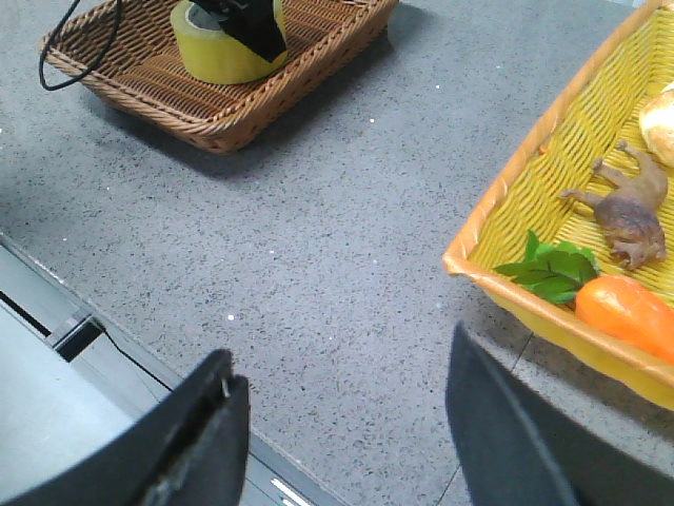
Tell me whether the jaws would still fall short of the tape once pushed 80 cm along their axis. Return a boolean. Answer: False
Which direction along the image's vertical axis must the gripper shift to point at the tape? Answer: up
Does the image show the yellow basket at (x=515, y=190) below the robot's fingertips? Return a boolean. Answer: False
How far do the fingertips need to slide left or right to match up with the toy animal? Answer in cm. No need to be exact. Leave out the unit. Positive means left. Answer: -20
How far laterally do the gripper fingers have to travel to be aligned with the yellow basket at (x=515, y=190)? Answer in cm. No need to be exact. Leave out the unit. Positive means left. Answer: -12
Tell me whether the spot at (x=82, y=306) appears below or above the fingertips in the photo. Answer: Above
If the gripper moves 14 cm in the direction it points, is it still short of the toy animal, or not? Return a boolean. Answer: True
